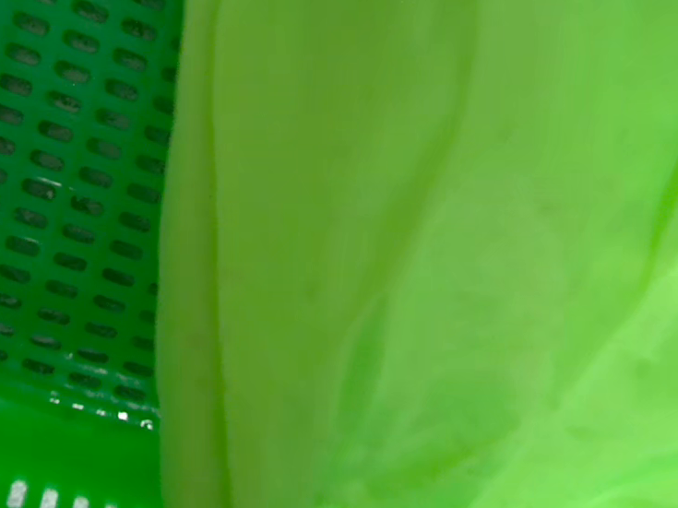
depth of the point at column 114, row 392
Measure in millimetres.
It's about 156 millimetres away.
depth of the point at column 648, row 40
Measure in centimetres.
That's 10.2 centimetres.
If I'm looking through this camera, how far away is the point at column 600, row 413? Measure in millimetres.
The point at column 600, row 413 sits about 122 millimetres away.
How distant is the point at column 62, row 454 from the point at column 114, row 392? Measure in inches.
0.8 inches
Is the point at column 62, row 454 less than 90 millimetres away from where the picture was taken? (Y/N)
N
